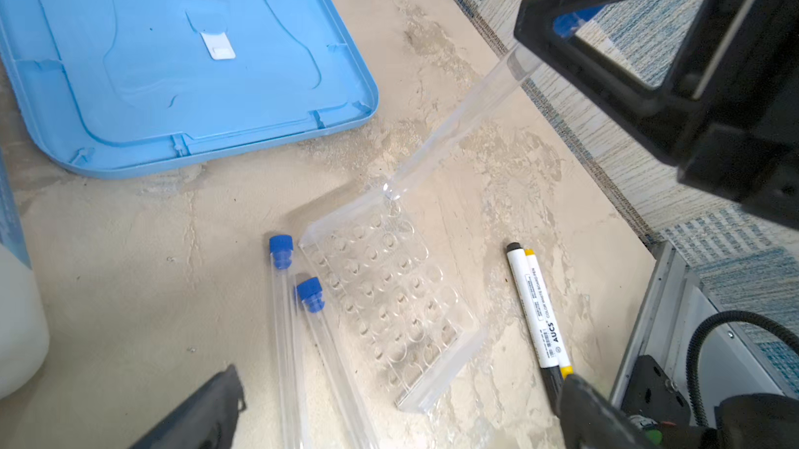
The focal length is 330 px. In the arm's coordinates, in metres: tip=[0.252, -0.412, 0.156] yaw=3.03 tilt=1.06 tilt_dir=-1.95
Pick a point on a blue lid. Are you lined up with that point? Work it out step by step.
Blue lid: pixel (174, 40)
Where the gripper would land if it went straight down: (298, 406)
Error right in the image ≈ -0.133 m
Error up in the image ≈ 0.235 m
Image right, in the arm's axes = (cos(yaw), sin(yaw)) = (cos(3.03), sin(3.03)) = (-0.994, 0.111)
Image up, in the arm's axes = (-sin(yaw), cos(yaw)) = (-0.111, -0.994)
Move = error right × image right + error up × image up = -0.133 × (-0.994, 0.111) + 0.235 × (-0.111, -0.994) = (0.106, -0.248) m
Target = tip + move = (0.252, -0.412) + (0.106, -0.248) = (0.358, -0.660) m
Length of the move = √(0.106² + (-0.248)²) = 0.270 m
Lined up (within 0.02 m)? 0.270 ≥ 0.02, so no
